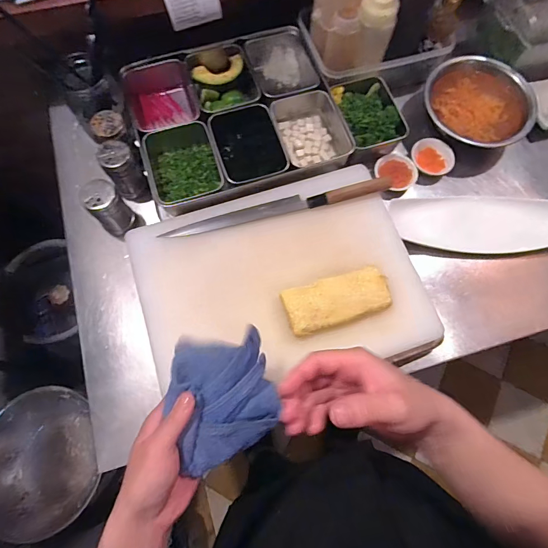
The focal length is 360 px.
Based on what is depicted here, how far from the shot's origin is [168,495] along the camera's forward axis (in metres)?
0.32

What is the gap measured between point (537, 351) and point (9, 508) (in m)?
1.66

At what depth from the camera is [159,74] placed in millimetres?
645

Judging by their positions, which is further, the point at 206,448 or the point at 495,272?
the point at 495,272

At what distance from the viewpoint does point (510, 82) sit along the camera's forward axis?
0.63 metres

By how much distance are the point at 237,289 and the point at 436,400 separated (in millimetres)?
315

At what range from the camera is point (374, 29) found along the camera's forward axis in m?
0.56

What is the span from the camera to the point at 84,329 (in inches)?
21.51

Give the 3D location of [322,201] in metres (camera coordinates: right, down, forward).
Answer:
(0.075, -0.112, 0.556)

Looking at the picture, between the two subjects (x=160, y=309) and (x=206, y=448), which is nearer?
(x=206, y=448)

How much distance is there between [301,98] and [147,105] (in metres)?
0.28

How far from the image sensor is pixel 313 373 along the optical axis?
308 millimetres

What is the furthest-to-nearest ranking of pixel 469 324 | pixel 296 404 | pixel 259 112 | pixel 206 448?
pixel 259 112
pixel 469 324
pixel 206 448
pixel 296 404

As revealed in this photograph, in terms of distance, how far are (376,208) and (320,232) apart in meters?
0.09

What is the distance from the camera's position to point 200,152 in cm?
62.8

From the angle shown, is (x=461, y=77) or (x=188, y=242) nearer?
(x=188, y=242)

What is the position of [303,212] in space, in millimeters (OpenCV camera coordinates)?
(47, -95, 560)

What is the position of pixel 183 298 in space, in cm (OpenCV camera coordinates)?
(-13.2, 3.6, 52.4)

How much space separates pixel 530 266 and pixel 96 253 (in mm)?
715

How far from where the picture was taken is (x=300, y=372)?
0.30 m

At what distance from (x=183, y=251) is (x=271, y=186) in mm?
171

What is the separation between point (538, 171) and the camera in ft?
2.14

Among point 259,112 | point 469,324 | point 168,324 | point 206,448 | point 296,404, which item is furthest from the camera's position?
point 259,112
